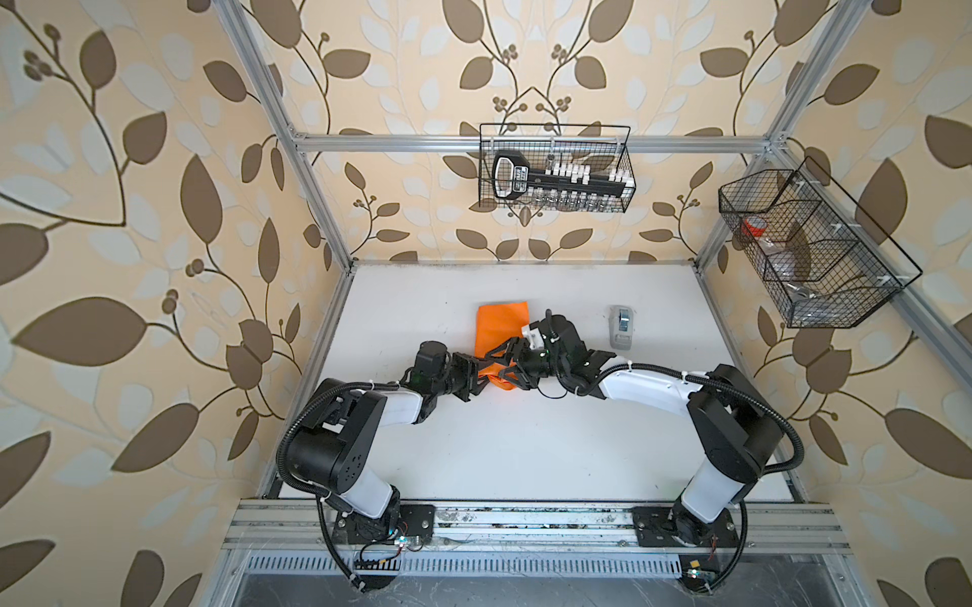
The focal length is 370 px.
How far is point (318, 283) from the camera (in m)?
1.071
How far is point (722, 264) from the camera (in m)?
1.170
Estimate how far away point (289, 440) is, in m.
0.432
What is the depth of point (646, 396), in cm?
56.6
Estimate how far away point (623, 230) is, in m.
1.163
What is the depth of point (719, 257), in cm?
119.8
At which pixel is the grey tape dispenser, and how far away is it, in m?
(620, 317), 1.021 m
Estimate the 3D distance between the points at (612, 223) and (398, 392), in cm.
82.5
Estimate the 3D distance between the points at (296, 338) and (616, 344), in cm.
86.2
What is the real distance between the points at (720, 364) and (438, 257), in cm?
92.0
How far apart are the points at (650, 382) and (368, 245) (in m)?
0.971
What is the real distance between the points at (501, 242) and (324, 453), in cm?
85.8
